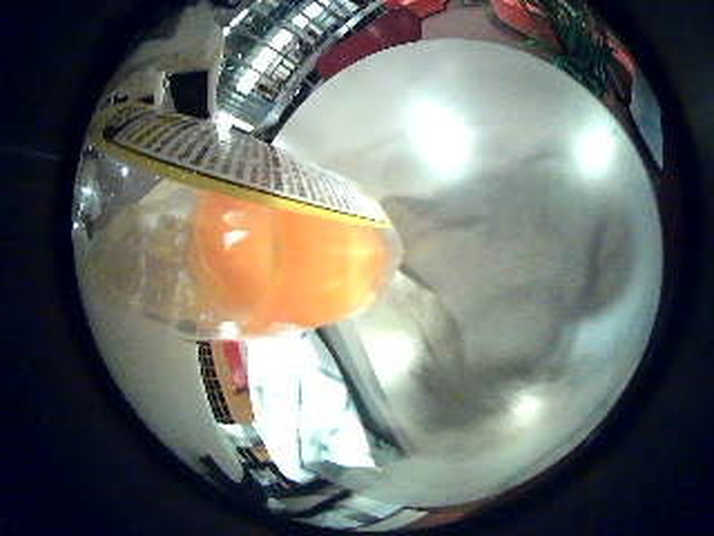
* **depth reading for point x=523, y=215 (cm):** 7.4
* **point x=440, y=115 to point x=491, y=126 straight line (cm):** 4.4
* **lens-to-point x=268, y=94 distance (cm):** 285.4
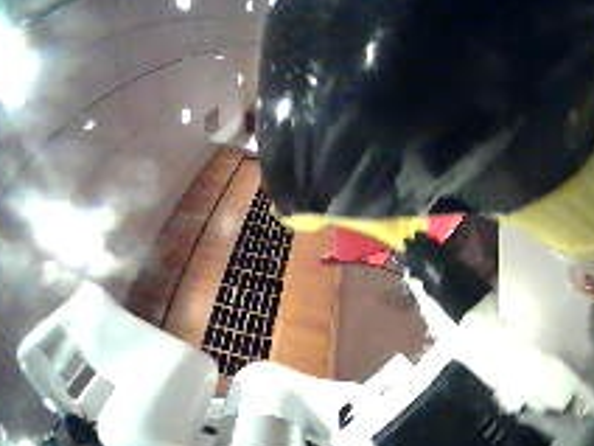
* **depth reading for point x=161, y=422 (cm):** 10.6
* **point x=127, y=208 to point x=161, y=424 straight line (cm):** 306.6
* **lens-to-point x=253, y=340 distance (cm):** 248.4
